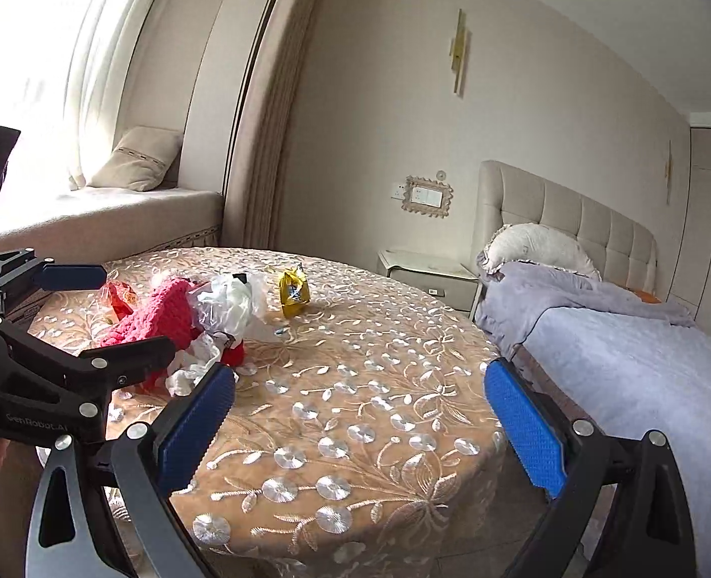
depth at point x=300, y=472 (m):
0.20
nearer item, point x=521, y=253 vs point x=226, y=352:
point x=226, y=352
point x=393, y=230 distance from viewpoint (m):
1.66
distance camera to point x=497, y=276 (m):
1.32
